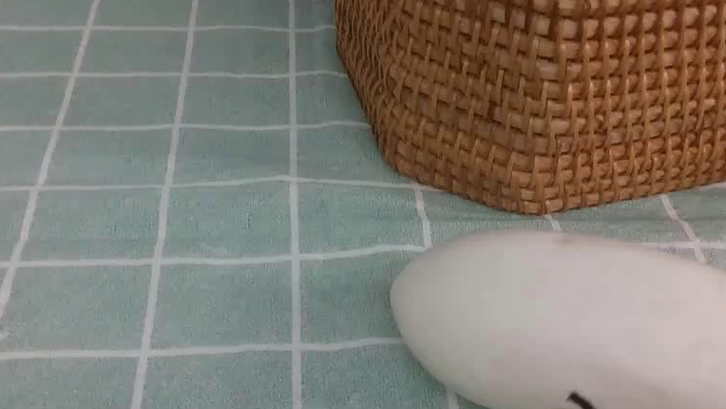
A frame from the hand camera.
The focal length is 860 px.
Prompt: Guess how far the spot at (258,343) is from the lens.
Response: 10.6 inches

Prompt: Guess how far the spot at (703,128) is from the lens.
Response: 12.5 inches

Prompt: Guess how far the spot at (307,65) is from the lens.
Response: 15.4 inches

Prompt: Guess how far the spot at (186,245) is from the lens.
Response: 11.9 inches

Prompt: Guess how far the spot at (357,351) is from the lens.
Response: 10.6 inches

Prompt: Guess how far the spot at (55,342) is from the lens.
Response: 10.5 inches

